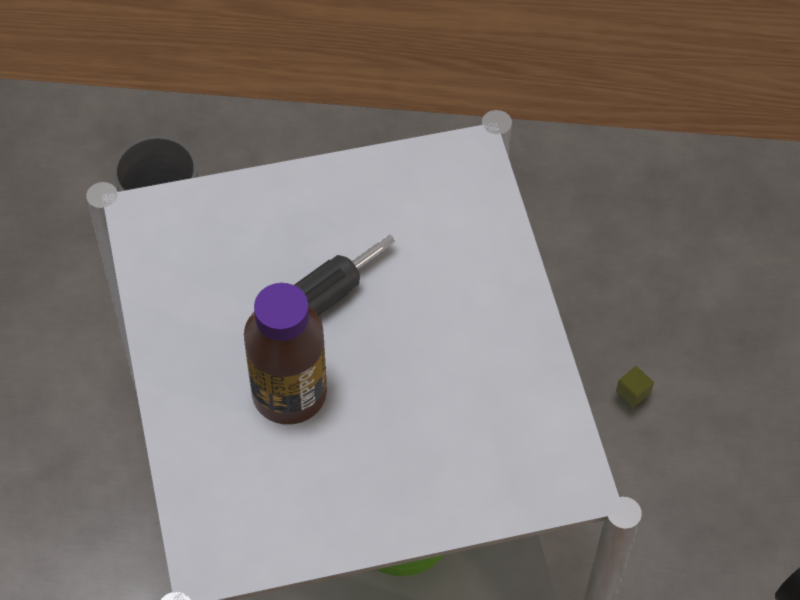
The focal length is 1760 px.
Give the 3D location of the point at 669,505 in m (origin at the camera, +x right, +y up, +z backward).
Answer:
(0.204, -0.155, -1.329)

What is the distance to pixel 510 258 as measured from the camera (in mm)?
1110

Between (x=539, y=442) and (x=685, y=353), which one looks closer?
(x=539, y=442)

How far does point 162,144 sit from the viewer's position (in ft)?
4.520

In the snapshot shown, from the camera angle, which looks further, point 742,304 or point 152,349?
point 742,304

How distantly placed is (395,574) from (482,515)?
0.845 feet

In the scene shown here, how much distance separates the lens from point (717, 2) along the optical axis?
2.703 meters

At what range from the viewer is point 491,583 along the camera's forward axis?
129.0 centimetres

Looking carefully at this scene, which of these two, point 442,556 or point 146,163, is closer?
point 442,556

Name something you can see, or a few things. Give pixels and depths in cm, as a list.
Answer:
- bottle (285, 355): 98.4 cm

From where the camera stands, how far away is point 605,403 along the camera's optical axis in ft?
4.508

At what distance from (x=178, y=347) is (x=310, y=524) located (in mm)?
144

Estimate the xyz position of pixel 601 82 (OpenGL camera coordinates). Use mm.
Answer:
(300, 324, -2620)

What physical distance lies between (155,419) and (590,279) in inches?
19.53

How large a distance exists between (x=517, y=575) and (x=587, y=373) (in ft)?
0.602

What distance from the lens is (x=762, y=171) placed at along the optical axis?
1.491 meters

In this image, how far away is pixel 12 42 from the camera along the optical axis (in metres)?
2.651

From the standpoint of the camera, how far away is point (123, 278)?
110.0 centimetres
